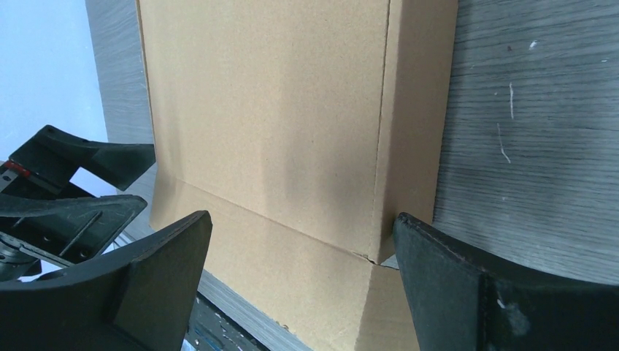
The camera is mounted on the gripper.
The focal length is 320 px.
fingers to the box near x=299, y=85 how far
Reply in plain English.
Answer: 6.7 cm.
